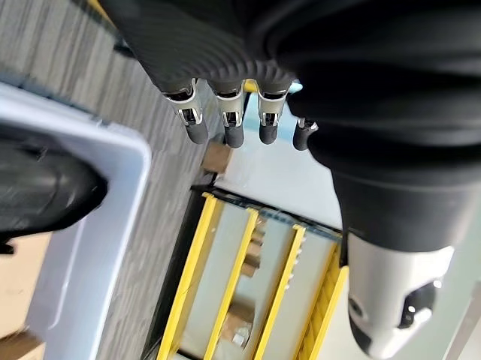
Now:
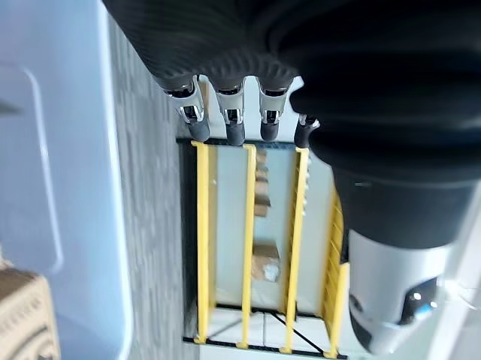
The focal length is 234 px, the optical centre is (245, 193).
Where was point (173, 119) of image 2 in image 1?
[193, 170]
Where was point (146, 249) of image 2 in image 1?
[128, 282]
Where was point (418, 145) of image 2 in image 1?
on the gripper
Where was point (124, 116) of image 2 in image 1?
[151, 167]
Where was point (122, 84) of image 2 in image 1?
[159, 142]
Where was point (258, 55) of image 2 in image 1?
on the gripper
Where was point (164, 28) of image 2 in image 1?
on the gripper
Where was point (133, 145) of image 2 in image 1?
[150, 191]
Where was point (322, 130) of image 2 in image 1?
on the gripper
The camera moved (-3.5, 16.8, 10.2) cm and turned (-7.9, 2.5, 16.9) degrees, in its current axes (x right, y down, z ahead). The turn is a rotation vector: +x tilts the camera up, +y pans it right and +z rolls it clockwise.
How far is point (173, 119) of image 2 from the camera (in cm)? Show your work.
Same point in image 1: (193, 170)
Lens distortion: small
Corrected for the turn = (193, 170) rotated by (7.9, -2.5, -16.9) degrees = (172, 155)
Parallax in y = 155 - 119 = 36 px
Pixels from centre = 155 - 193 = -38 px
Depth = (focal length · move down - pixels from centre · move ahead) / parallax = (234 · 16.8 - (-38) · 10.2) / 36 = (3931.2 - (-387.6)) / 36 = 4318.8 / 36 = 120.0 cm
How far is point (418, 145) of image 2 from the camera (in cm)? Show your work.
Same point in image 1: it moves with the camera, so can't triangulate
Estimated depth ≈ 5.0 cm
